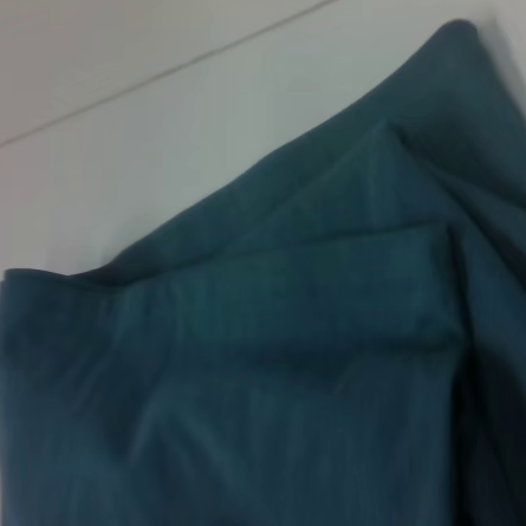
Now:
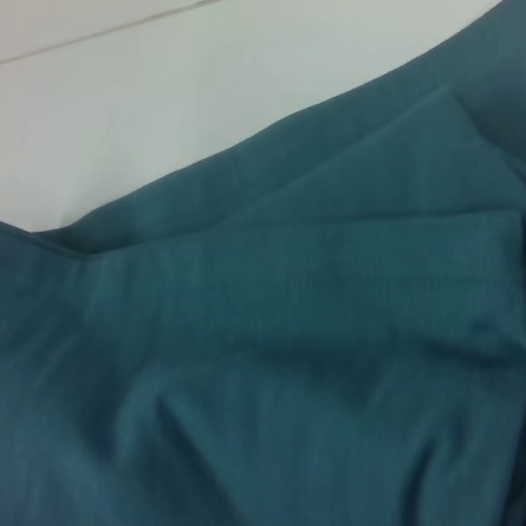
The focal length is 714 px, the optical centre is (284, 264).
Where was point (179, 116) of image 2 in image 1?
[185, 160]
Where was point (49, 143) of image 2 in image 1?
[85, 194]
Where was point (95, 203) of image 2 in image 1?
[125, 243]
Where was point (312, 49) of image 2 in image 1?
[287, 91]
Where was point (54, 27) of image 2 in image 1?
[80, 92]
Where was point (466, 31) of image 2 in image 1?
[408, 64]
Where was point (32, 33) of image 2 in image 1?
[63, 99]
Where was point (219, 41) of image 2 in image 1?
[212, 92]
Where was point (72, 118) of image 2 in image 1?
[101, 171]
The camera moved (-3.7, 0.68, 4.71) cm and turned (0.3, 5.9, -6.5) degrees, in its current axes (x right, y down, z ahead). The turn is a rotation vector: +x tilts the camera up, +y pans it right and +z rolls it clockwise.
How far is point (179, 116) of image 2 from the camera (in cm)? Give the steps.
Match in image 1: (185, 160)
Lens distortion: small
Without the rotation = (185, 160) rotated by (-0.3, -5.9, 6.5) degrees = (122, 147)
Parallax in x = 122 - 179 = -57 px
Pixels from centre = 122 - 284 = -162 px
Depth = (focal length · move right - pixels from centre · move ahead) / parallax = (714 · (-3.7) - (-162) · 4.71) / (-57) = (-2641.8 - (-763.02)) / (-57) = -1878.78 / (-57) = 33.0 cm
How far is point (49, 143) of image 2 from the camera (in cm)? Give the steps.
Match in image 1: (85, 194)
Lens distortion: small
Without the rotation = (85, 194) rotated by (-0.3, -5.9, 6.5) degrees = (13, 168)
Parallax in x = 13 - 49 = -36 px
Pixels from centre = 13 - 284 = -271 px
Depth = (focal length · move right - pixels from centre · move ahead) / parallax = (714 · (-3.7) - (-271) · 4.71) / (-36) = (-2641.8 - (-1276.41)) / (-36) = -1365.39 / (-36) = 37.9 cm
